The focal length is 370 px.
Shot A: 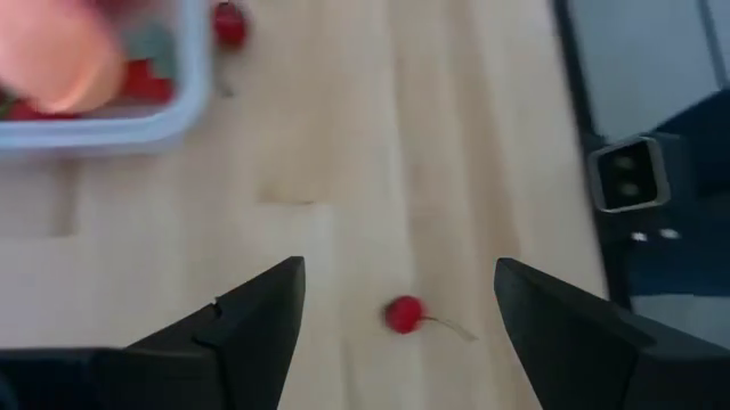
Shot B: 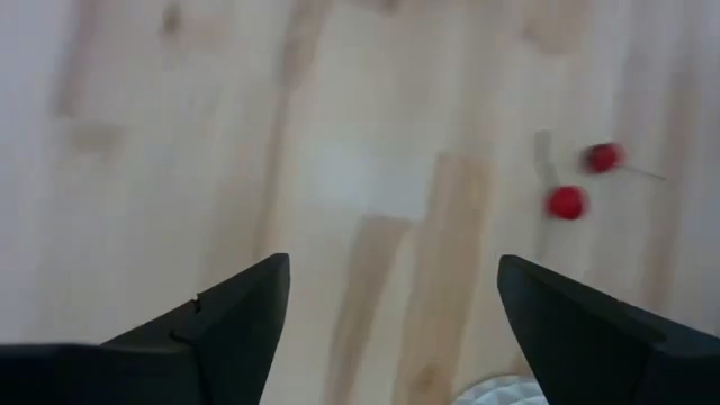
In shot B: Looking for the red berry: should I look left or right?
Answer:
right
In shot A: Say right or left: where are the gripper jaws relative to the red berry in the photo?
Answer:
right
